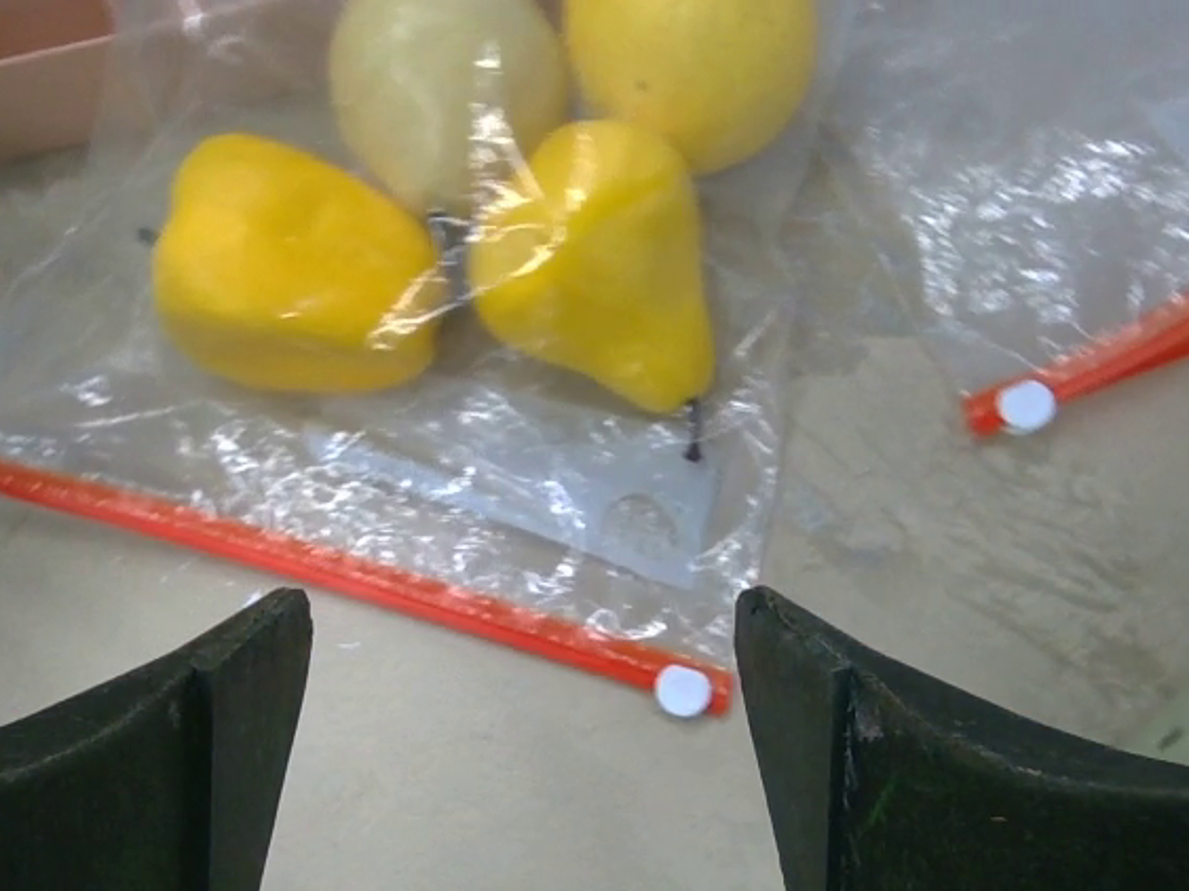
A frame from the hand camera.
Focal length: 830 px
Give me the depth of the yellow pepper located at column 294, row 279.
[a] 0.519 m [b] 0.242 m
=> b
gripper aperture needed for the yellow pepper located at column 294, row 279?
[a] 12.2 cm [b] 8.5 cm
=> b
